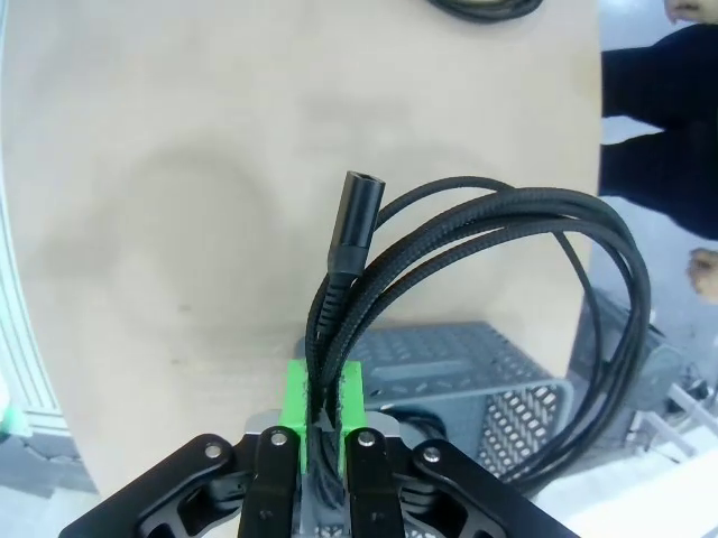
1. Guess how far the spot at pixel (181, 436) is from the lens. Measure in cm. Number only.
39.3
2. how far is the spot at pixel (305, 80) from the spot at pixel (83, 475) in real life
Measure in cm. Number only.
203.6
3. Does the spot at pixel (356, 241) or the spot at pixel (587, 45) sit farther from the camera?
spot at pixel (587, 45)
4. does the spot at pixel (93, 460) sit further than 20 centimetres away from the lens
Yes
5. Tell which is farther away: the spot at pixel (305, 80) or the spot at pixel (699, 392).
spot at pixel (699, 392)
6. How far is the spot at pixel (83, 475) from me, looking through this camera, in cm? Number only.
145.4
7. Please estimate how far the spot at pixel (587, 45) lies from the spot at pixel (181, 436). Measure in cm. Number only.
58.6
